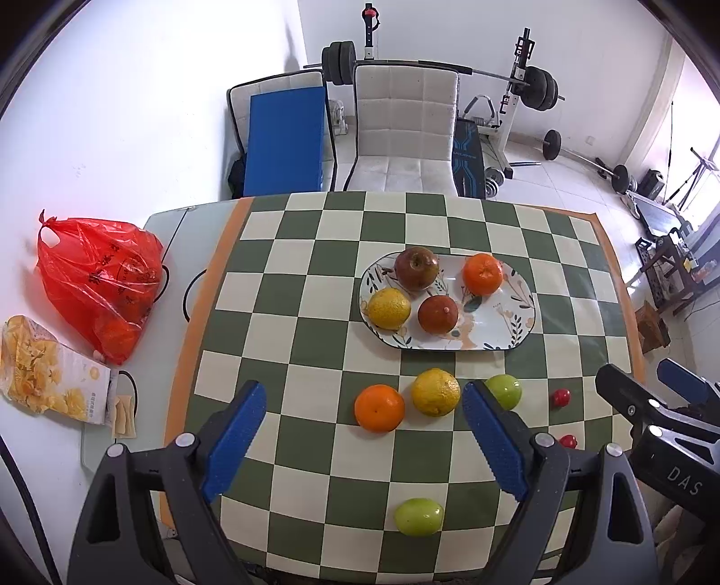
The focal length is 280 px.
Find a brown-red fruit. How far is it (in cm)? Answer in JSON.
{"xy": [438, 313], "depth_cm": 33.4}
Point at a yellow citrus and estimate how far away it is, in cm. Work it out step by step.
Pixel: (390, 308)
Opposite edges: (370, 296), (406, 321)
Span in pixels = √((406 − 370)² + (321 − 296)²) = 44 px
Physical span ≈ 5.5 cm
Depth = focal length × physical span / span in pixels = 280 × 5.5 / 44 = 35.0 cm
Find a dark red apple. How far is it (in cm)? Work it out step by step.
Pixel: (417, 268)
Opposite edges: (398, 280), (435, 255)
Span in pixels = √((435 − 398)² + (280 − 255)²) = 45 px
Physical span ≈ 6.3 cm
Depth = focal length × physical span / span in pixels = 280 × 6.3 / 45 = 39.2 cm
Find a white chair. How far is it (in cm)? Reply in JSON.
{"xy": [405, 134], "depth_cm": 92.8}
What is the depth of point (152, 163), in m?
0.52
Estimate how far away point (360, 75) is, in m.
0.73
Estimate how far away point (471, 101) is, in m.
1.46
